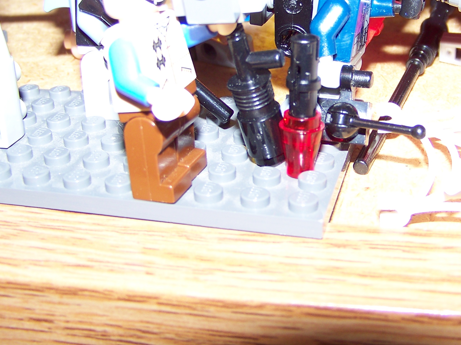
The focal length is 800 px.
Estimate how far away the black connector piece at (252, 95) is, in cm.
14.0
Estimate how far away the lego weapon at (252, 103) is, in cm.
14.0
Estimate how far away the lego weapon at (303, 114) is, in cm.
13.7
